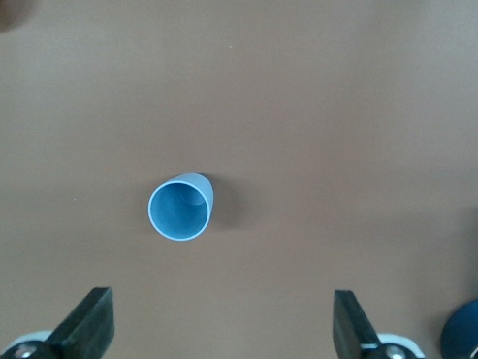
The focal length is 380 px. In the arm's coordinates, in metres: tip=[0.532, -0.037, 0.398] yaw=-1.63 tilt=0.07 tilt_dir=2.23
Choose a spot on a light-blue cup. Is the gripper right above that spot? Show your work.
Light-blue cup: pixel (181, 204)
Spot straight below the gripper: (256, 158)
Offset right in the picture: about -0.110 m
Offset up in the picture: about -0.064 m
Picture right, in the arm's axes = (cos(yaw), sin(yaw)) = (cos(-1.63), sin(-1.63)) = (-0.059, -0.998)
Picture up, in the arm's axes = (-sin(yaw), cos(yaw)) = (0.998, -0.059)
Move = offset right * picture right + offset up * picture up = -0.110 * (-0.059, -0.998) + (-0.064) * (0.998, -0.059) = (-0.057, 0.114) m
Goal = tip + move = (0.532, -0.037) + (-0.057, 0.114) = (0.475, 0.077) m
Distance to move = sqrt((-0.057)^2 + 0.114^2) = 0.127 m
Lined up (within 0.02 m)? 0.127 >= 0.02, so no
